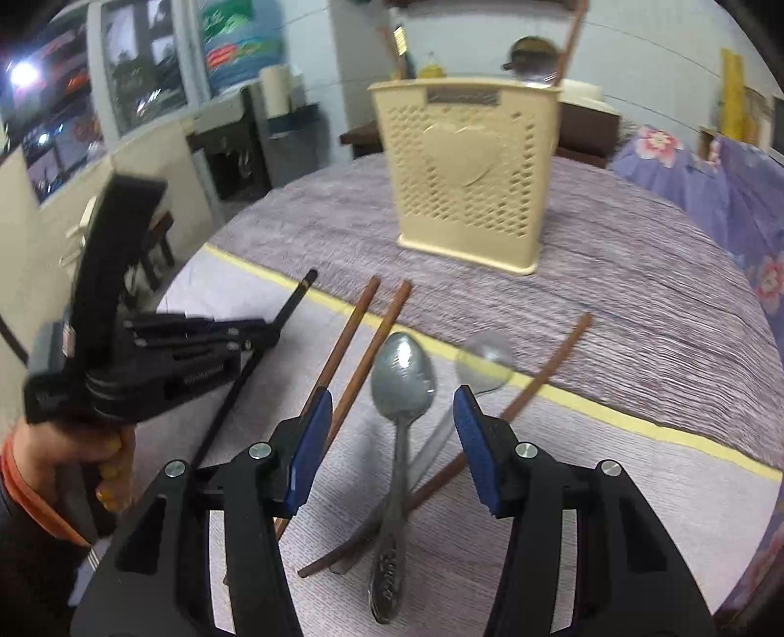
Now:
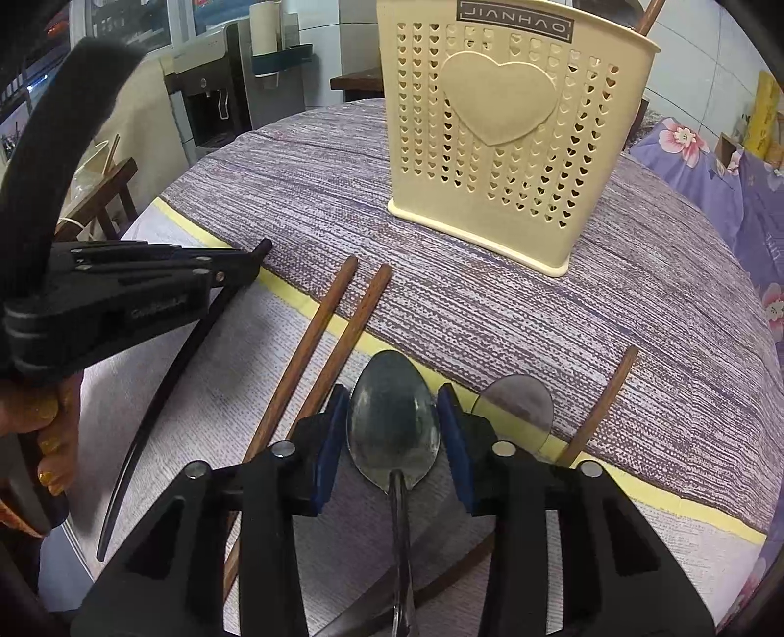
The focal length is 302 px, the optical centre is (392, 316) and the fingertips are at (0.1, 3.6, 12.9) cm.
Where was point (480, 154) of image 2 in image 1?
[456, 194]
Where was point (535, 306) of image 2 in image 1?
[509, 296]
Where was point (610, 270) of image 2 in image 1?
[574, 265]
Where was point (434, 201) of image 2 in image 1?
[430, 233]
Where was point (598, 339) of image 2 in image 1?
[562, 313]
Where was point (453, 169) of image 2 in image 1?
[439, 207]
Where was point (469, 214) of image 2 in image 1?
[456, 239]
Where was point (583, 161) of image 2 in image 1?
[524, 187]
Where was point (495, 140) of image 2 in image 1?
[463, 183]
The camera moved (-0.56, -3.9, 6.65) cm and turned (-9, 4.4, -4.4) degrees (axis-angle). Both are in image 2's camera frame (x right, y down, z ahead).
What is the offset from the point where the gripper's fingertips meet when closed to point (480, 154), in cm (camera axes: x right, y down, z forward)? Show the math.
Match in image 1: (456, 194)
Lens distortion: too large to triangulate
Depth by eye ~ 14.0 cm
Right of the camera ~ 4.7 cm
Down from the camera ~ -8.7 cm
Offset = (right, down, depth) - fingertips = (4.7, -8.7, 14.0) - (0.1, 3.6, 12.9) = (4.6, -12.3, 1.1) cm
Would closing now pinch that exact spot? no
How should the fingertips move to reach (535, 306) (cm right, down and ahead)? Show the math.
Match in image 1: (509, 296)
Lens distortion: small
With the camera's turn undone = (509, 296) rotated by (9, -4.4, 4.4) degrees = (488, 257)
Shift in y = 257 - 306 = -49 px
Pixels from centre = 257 - 316 = -59 px
Depth = (focal length * move down - pixels from centre * move ahead) / shift = (302 * (-3.9) - (-59) * 6.65) / (-49) = (-1177.8 - (-392.35)) / (-49) = -785.45 / (-49) = 16.0 cm
Right of the camera ~ 8.2 cm
Down from the camera ~ -0.5 cm
Offset = (right, down, depth) - fingertips = (8.2, -0.5, 16.0) - (0.1, 3.6, 12.9) = (8.1, -4.1, 3.1) cm
Would closing now pinch that exact spot? no
